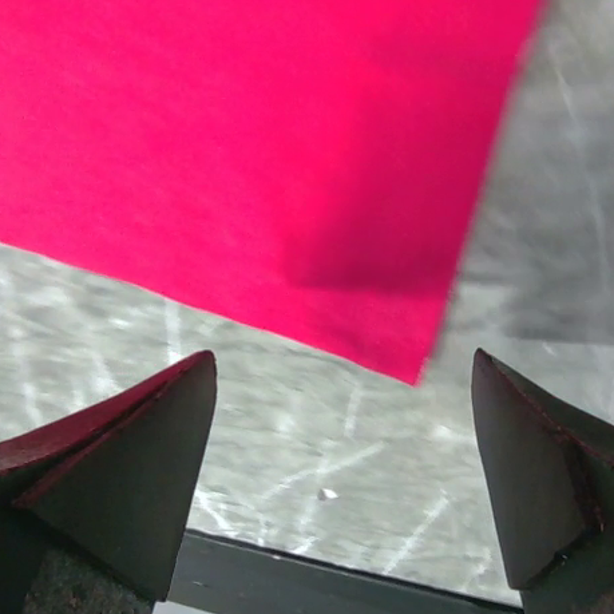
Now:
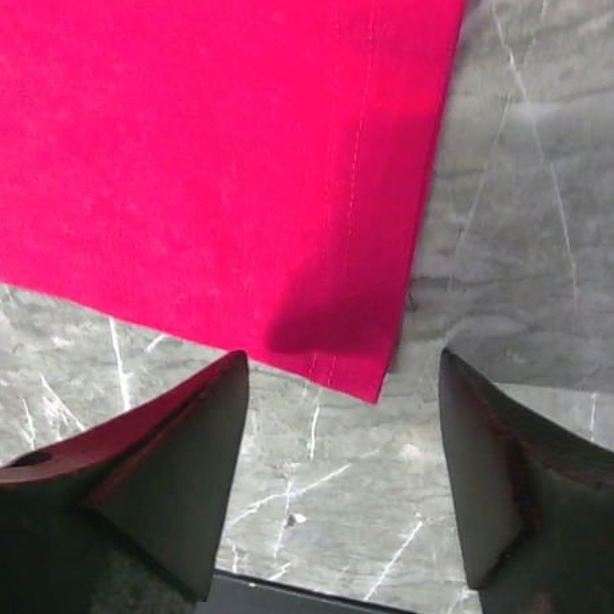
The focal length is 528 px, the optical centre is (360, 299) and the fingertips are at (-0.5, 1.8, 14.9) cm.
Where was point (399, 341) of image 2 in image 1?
[441, 331]
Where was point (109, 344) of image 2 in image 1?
[165, 325]
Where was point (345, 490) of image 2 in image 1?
[377, 468]
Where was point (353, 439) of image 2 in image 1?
[389, 419]
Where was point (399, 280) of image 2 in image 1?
[445, 273]
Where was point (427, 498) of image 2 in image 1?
[453, 477]
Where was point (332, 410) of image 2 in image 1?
[370, 391]
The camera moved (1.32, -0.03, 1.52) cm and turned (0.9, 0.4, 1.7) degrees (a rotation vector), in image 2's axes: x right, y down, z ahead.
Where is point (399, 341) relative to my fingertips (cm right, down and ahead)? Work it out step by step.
Same point in image 1: (441, 331)
Lens distortion: small
Corrected for the turn = (441, 331) rotated by (-0.9, -0.4, -1.7) degrees = (438, 337)
Parallax in x = 438 − 399 = 39 px
Pixels from centre = 438 − 360 = 78 px
Depth = (focal length × move right − pixels from centre × move ahead) ÷ parallax = (528 × 1.32 − 78 × 1.52) ÷ 39 = (696.96 − 118.56) ÷ 39 = 578.4 ÷ 39 = 14.8 cm
Right of the camera = (x − centre x) × depth ÷ focal length = (399 − 360) × 14.8 ÷ 528 = 1.1 cm
Down from the camera = (y − centre y) × depth ÷ focal length = (341 − 299) × 14.8 ÷ 528 = 1.2 cm
From the fingertips = (right, down, depth) − fingertips = (1.1, 1.2, 14.8) − (-0.5, 1.8, 14.9) = (1.6, -0.6, -0.1) cm
Is that point where the fingertips would close? yes
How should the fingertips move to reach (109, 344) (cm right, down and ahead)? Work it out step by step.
Same point in image 1: (165, 325)
Lens distortion: small
Corrected for the turn = (165, 325) rotated by (-0.9, -0.4, -1.7) degrees = (162, 339)
Parallax in x = 162 − 109 = 53 px
Pixels from centre = 162 − 360 = -198 px
Depth = (focal length × move right − pixels from centre × move ahead) ÷ parallax = (528 × 1.32 − (-198) × 1.52) ÷ 53 = (696.96 − (-300.96)) ÷ 53 = 997.92 ÷ 53 = 18.8 cm
Right of the camera = (x − centre x) × depth ÷ focal length = (109 − 360) × 18.8 ÷ 528 = -8.9 cm
Down from the camera = (y − centre y) × depth ÷ focal length = (344 − 299) × 18.8 ÷ 528 = 1.6 cm
From the fingertips = (right, down, depth) − fingertips = (-8.9, 1.6, 18.8) − (-0.5, 1.8, 14.9) = (-8.4, -0.2, 3.9) cm
Is that point where the fingertips would close? no
